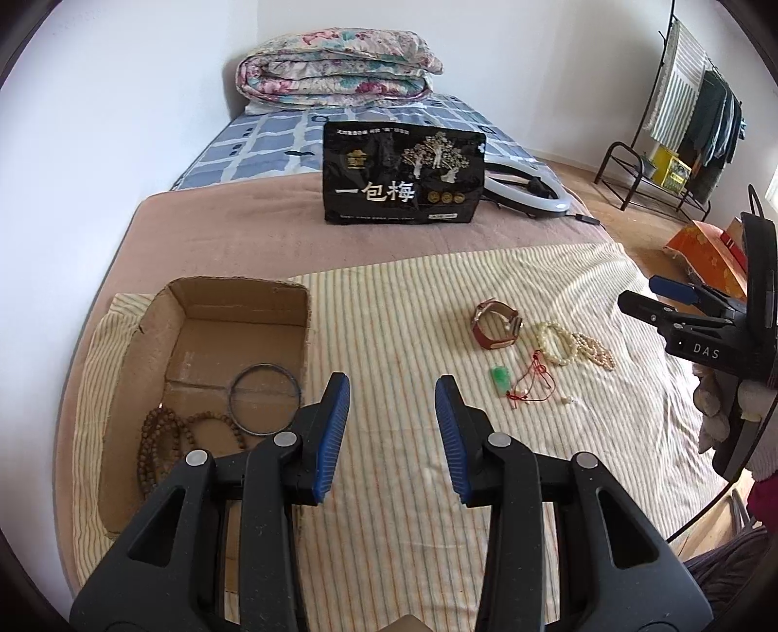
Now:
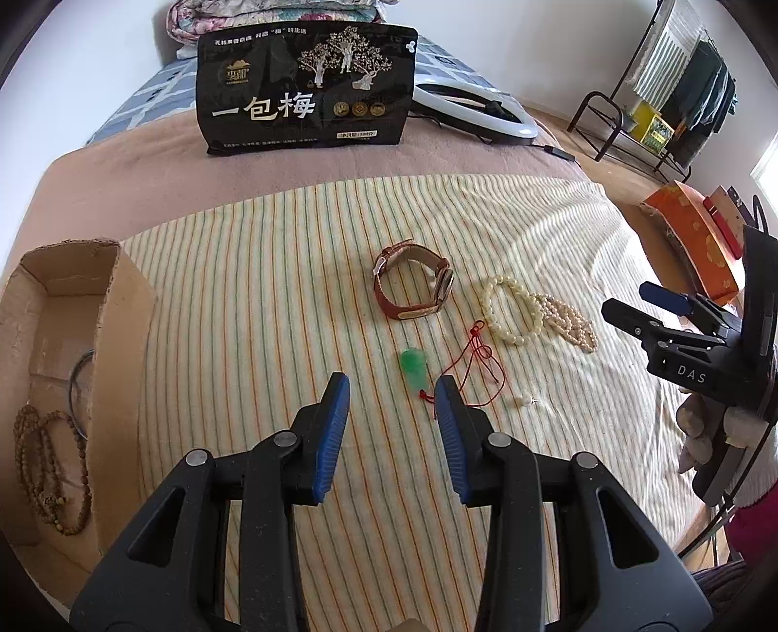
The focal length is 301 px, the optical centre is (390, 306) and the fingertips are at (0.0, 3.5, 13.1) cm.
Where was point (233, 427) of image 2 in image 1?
[392, 420]
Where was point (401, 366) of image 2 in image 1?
[493, 377]
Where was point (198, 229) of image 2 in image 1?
[339, 282]
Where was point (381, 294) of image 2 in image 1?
[481, 333]
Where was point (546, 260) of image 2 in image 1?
[578, 309]
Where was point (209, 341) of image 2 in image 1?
[366, 361]
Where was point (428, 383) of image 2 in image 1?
[510, 387]
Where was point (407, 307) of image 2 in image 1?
[495, 340]
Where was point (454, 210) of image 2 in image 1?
[516, 276]
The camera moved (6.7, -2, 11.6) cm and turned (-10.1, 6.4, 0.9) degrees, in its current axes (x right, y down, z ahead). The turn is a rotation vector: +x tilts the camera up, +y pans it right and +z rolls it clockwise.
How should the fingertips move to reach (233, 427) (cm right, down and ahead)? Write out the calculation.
Same point in image 1: (392, 420)
Lens distortion: too large to triangulate
Depth by eye ≈ 15.4 cm
Right of the camera ≈ -9.5 cm
Down from the camera ≈ 7.3 cm
Offset = (right, down, depth) - fingertips = (-9.5, 7.3, 15.4) - (0.0, 3.5, 13.1) = (-9.5, 3.8, 2.3) cm
Is that point where the fingertips would close? no
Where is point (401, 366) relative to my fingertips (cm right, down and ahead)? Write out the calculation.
Same point in image 1: (493, 377)
Lens distortion: too large to triangulate
Depth by eye ≈ 19.2 cm
Right of the camera = (x - centre x) × depth / focal length = (401 - 390) × 19.2 / 301 = 0.7 cm
Down from the camera = (y - centre y) × depth / focal length = (366 - 306) × 19.2 / 301 = 3.8 cm
Offset = (right, down, depth) - fingertips = (0.7, 3.8, 19.2) - (0.0, 3.5, 13.1) = (0.7, 0.3, 6.1) cm
Is that point where the fingertips would close? no
